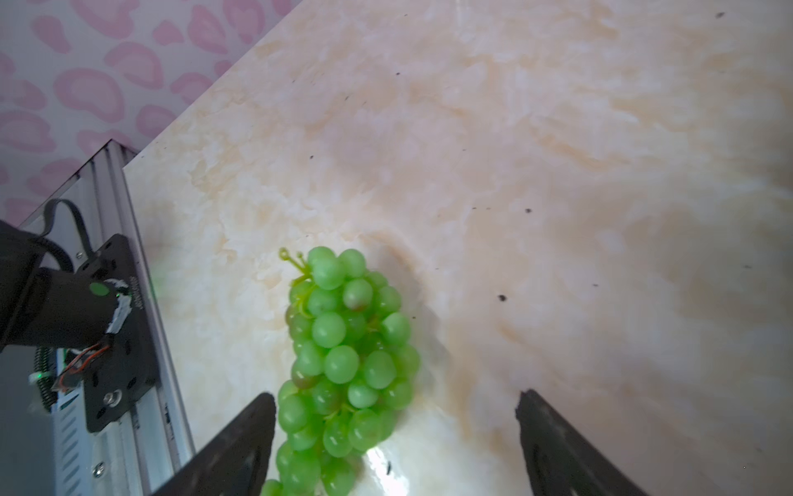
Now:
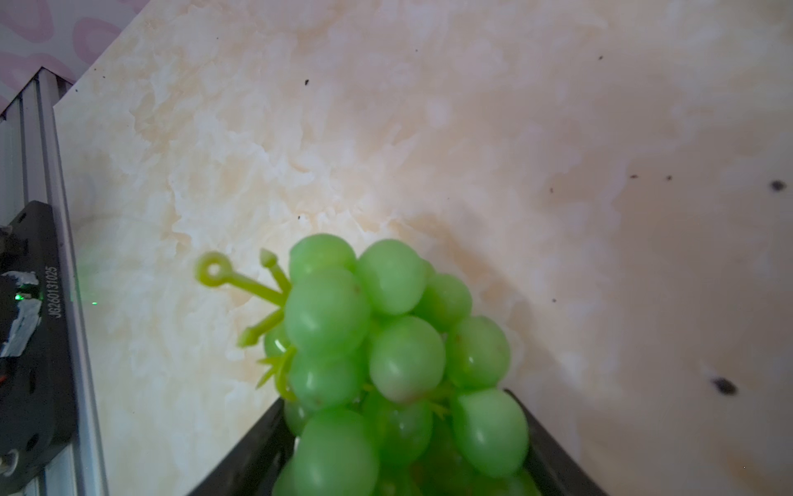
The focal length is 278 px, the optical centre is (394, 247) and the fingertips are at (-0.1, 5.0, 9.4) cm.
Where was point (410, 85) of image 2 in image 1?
[371, 160]
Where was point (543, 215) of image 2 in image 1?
[434, 228]
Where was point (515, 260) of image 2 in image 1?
[421, 251]
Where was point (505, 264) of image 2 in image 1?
[416, 253]
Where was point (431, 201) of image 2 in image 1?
[381, 223]
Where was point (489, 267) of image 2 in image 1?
[408, 255]
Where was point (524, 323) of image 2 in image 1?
[423, 280]
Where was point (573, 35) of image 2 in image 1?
[452, 137]
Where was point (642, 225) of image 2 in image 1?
[476, 230]
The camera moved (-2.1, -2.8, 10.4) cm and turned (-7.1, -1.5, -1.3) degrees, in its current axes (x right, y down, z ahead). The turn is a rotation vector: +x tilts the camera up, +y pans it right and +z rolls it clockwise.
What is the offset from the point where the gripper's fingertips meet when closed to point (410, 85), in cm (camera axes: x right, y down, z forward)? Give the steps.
In image 1: (371, 160)
Lens distortion: small
Corrected for the turn = (371, 160) rotated by (7.1, 1.5, 1.3) degrees = (380, 120)
Parallax in y = 120 - 85 = 35 px
Pixels from centre = 120 - 247 = -127 px
Depth = (focal length * move down - pixels from centre * move ahead) / parallax = (278 * (-2.8) - (-127) * 10.4) / 35 = (-778.4 - (-1320.8)) / 35 = 542.4 / 35 = 15.5 cm
Right of the camera: about 0.9 cm
Down from the camera: about -8.4 cm
Offset = (right, down, depth) - fingertips = (0.9, -8.4, 15.5) - (-0.1, 5.0, 9.4) = (1.0, -13.4, 6.1) cm
Would the fingertips close on that exact spot? no
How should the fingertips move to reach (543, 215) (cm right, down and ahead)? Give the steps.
In image 1: (434, 228)
Lens distortion: small
Corrected for the turn = (434, 228) rotated by (7.1, 1.5, 1.3) degrees = (443, 194)
Parallax in x = 443 - 543 = -100 px
Pixels from centre = 443 - 394 = 49 px
Depth = (focal length * move right - pixels from centre * move ahead) / parallax = (278 * (-2.1) - 49 * 10.4) / (-100) = (-583.8 - 509.6) / (-100) = -1093.4 / (-100) = 10.9 cm
Right of the camera: about 5.9 cm
Down from the camera: about -1.1 cm
Offset = (right, down, depth) - fingertips = (5.9, -1.1, 10.9) - (-0.1, 5.0, 9.4) = (6.0, -6.1, 1.5) cm
Would the fingertips close on that exact spot? no
